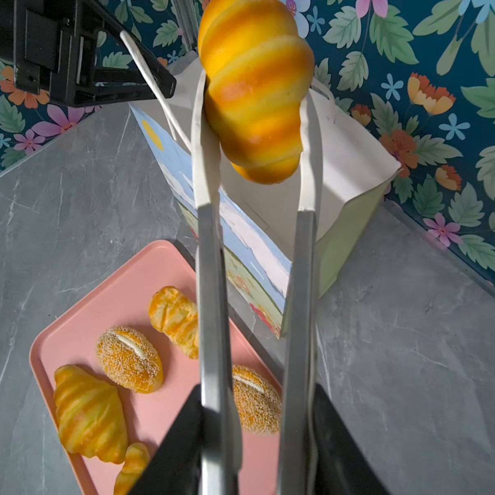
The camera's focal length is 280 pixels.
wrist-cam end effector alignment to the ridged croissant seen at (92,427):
Left: 0.207 meters, then down: 0.274 meters
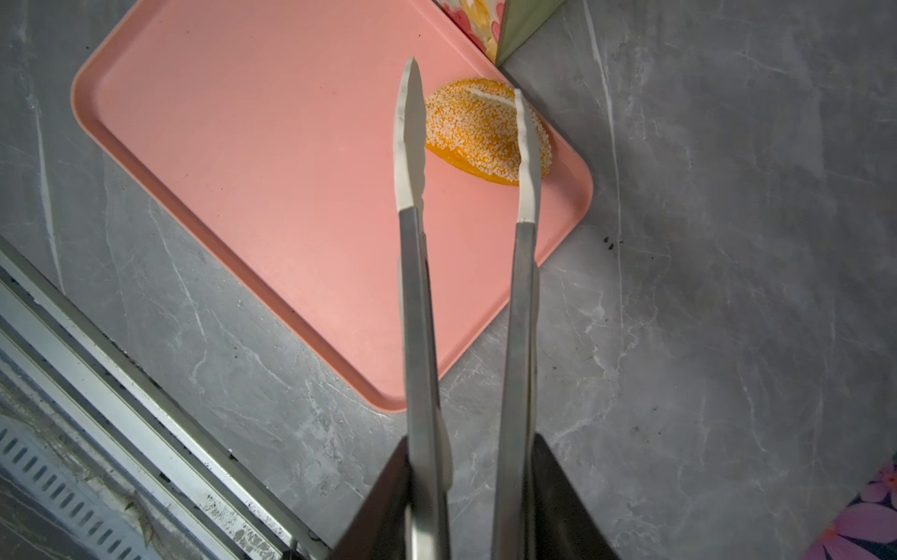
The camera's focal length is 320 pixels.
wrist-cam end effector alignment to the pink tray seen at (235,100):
Left: 0.200 meters, then up: 0.089 meters
